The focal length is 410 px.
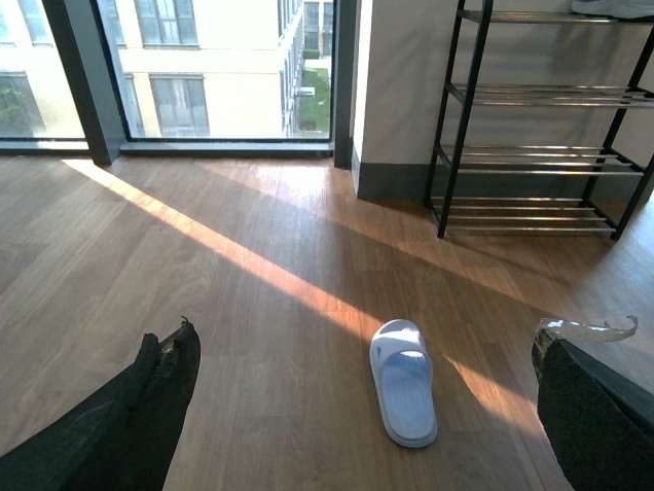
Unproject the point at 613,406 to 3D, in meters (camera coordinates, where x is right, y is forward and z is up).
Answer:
(0.052, 0.074, -0.029)

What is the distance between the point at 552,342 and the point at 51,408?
763mm

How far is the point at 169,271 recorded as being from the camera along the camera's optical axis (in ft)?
3.043

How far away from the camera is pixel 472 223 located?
1126mm

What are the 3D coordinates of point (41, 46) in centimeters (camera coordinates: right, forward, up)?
(-99.1, 142.0, 68.9)

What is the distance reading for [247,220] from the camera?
1.132 m

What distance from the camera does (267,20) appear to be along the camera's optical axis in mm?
1384

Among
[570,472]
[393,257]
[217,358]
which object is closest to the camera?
[570,472]

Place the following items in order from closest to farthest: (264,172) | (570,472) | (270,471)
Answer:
(570,472)
(270,471)
(264,172)

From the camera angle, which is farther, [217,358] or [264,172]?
[264,172]

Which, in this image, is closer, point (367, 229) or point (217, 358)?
point (217, 358)

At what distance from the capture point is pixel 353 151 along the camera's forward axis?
135.9 centimetres

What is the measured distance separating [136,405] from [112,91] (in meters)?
1.684

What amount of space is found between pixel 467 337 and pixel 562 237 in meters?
0.515

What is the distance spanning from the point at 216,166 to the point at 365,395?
1062 millimetres

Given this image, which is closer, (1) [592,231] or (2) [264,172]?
(1) [592,231]

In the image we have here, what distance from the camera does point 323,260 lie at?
3.182ft

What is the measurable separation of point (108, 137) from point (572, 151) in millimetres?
1534

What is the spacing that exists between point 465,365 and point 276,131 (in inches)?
45.83

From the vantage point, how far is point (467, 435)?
0.608 meters

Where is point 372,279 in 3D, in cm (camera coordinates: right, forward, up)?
(10.1, 91.0, -7.5)

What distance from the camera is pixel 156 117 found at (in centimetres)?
154.8

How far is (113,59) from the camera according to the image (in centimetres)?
142.2
